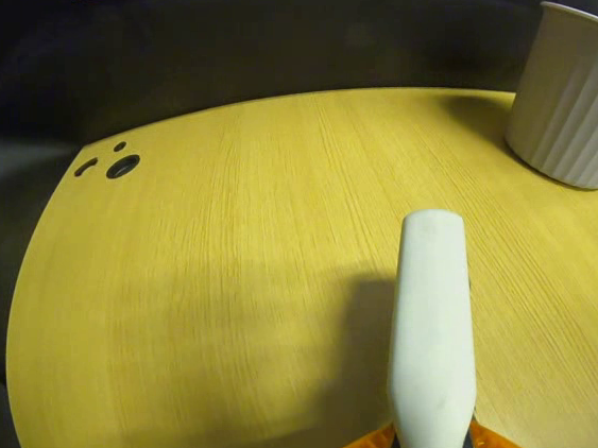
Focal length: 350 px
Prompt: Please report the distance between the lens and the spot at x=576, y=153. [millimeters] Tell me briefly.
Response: Close to 283 mm.

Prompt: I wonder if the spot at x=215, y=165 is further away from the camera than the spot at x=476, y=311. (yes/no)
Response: Yes.

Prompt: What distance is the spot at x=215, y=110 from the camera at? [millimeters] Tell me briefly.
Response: Around 496 mm.

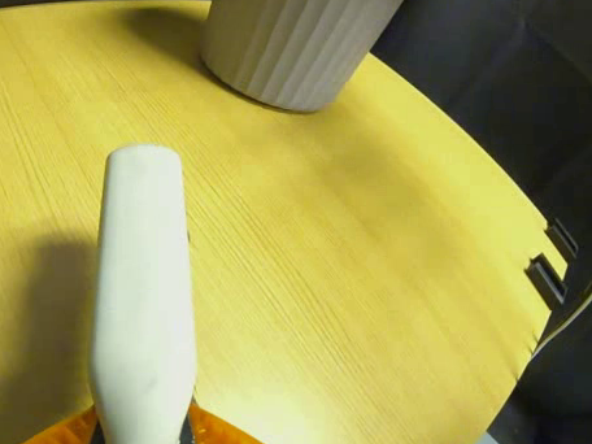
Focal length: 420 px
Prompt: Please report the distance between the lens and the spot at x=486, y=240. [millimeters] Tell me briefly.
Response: Close to 475 mm.

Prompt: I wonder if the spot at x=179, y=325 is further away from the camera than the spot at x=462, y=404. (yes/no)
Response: No.

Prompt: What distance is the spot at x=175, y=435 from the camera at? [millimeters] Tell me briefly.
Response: Around 106 mm.

